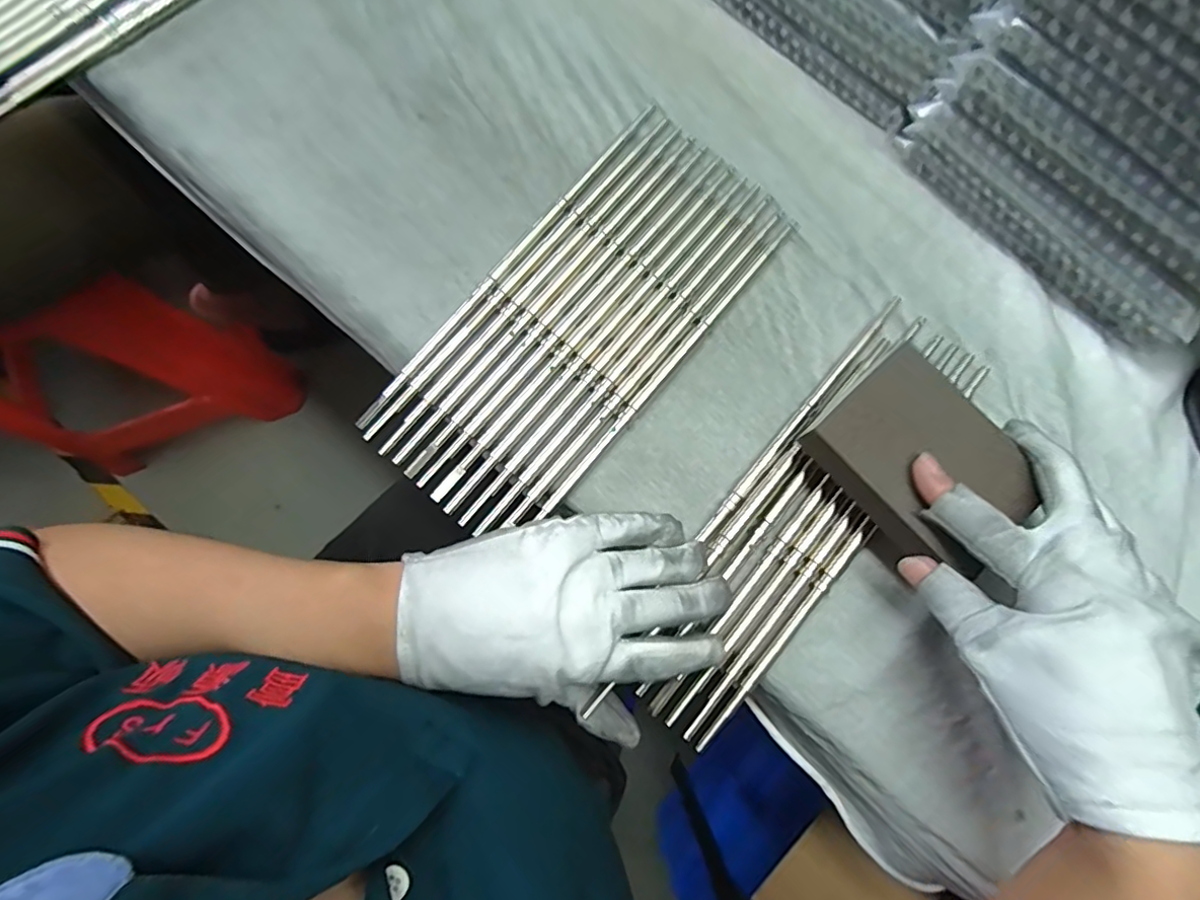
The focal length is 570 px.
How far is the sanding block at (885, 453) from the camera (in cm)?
26.9
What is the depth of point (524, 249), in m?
0.326
